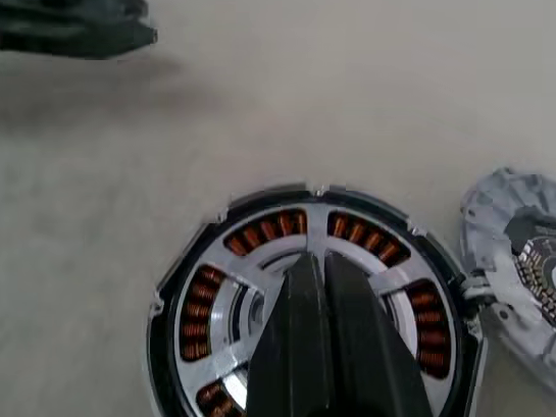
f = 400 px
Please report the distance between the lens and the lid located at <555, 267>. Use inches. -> 5.0 inches from the camera.
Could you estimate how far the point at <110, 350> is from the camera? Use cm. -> Roughly 11.6 centimeters.
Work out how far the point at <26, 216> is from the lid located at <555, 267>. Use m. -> Estimated: 0.181 meters.
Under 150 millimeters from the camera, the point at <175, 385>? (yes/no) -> yes
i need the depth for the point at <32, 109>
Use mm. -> Roughly 177 millimeters.
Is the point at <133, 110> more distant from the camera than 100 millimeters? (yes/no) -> yes
